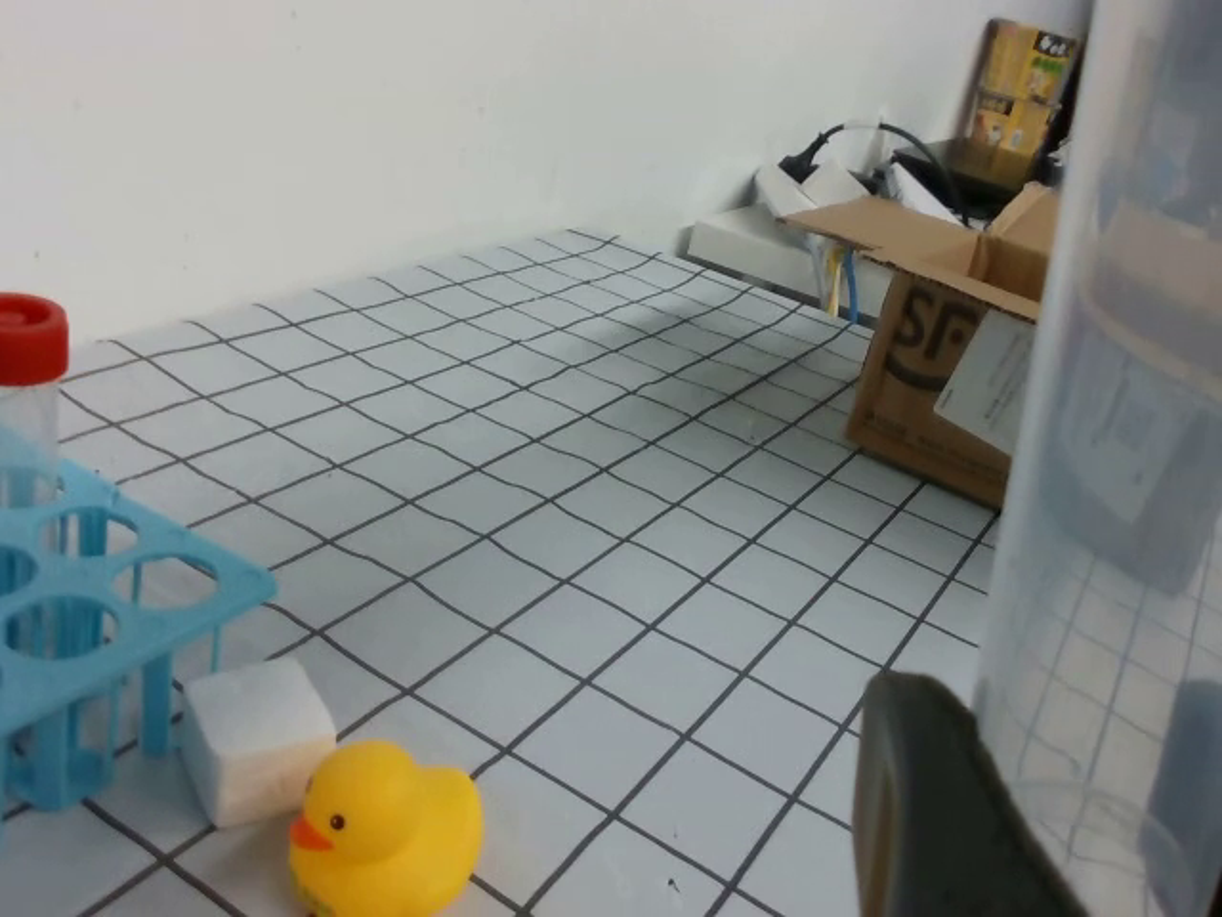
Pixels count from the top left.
3D dist the yellow duck seen at column 386, row 824 to the white block seen at column 256, row 738 (centimeters):
4.8
width of the white block (centimeters):
4.2
sensor-to-white block distance (centimeters):
30.3
